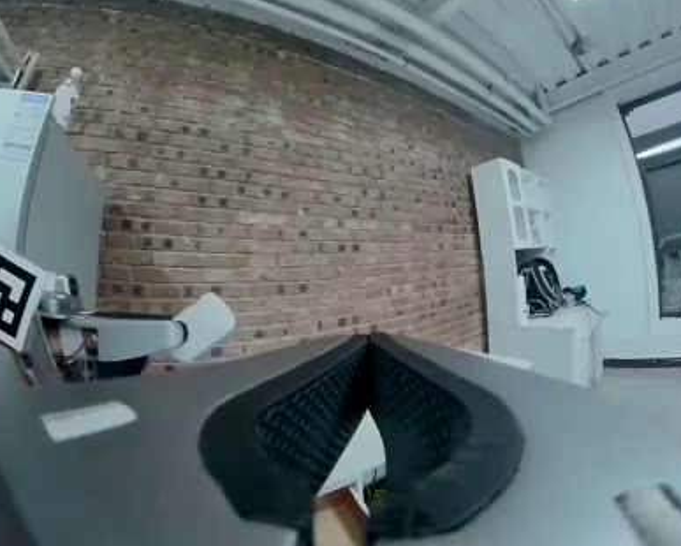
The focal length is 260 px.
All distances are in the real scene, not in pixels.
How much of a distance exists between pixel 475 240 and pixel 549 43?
182.3 cm

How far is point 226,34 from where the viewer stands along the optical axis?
0.946 m

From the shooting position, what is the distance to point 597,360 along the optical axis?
151.5 centimetres

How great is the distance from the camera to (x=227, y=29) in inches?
37.26

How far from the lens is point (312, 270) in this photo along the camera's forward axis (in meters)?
1.199

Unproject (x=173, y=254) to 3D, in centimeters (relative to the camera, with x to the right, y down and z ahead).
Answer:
(-62.7, -4.4, 93.3)

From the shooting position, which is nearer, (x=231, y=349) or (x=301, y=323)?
(x=231, y=349)

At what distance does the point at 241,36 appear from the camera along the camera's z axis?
0.982 meters

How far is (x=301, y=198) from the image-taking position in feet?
3.845

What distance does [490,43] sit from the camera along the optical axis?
137.3 centimetres

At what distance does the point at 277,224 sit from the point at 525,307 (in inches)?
63.88

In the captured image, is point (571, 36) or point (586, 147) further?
point (586, 147)

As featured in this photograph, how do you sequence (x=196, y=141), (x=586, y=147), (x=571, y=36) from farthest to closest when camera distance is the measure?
(x=586, y=147), (x=571, y=36), (x=196, y=141)

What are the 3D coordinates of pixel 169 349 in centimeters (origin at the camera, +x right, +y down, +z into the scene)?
(-14.4, 7.0, 21.5)

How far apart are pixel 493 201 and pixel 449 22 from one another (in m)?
1.368

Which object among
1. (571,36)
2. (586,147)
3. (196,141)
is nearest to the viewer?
(196,141)

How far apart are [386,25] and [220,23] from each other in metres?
0.955

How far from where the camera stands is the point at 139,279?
2.884ft

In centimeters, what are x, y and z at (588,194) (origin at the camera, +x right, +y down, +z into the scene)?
(238.5, -61.9, 184.4)

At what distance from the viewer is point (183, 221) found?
37.18 inches

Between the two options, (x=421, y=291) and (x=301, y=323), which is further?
(x=421, y=291)

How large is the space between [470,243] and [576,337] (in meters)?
0.921

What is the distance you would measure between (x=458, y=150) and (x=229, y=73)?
166.0cm
